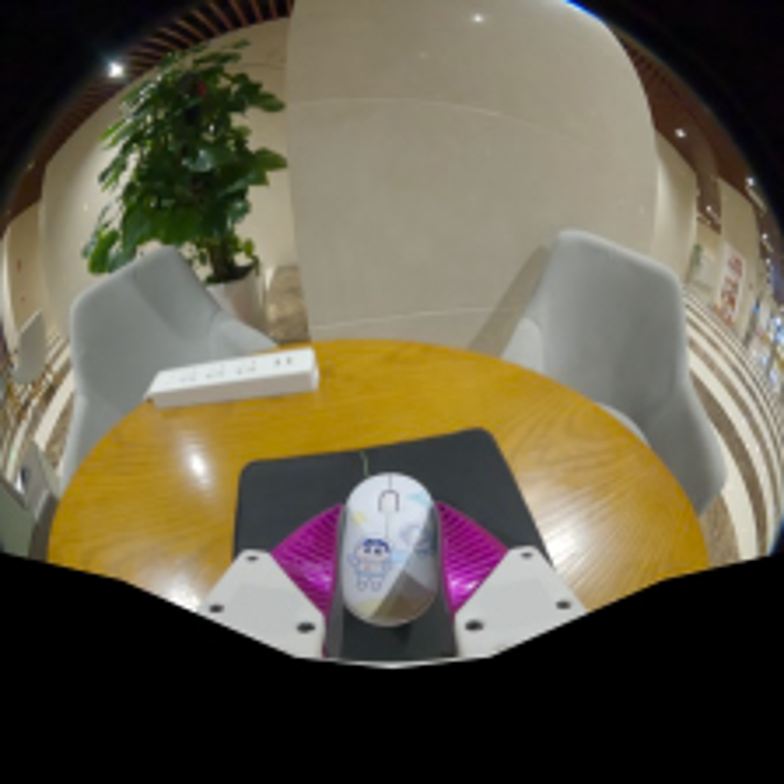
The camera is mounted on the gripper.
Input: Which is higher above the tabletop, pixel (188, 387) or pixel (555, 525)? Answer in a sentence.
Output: It's pixel (188, 387).
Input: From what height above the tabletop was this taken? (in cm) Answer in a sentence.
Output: It's 23.3 cm up.
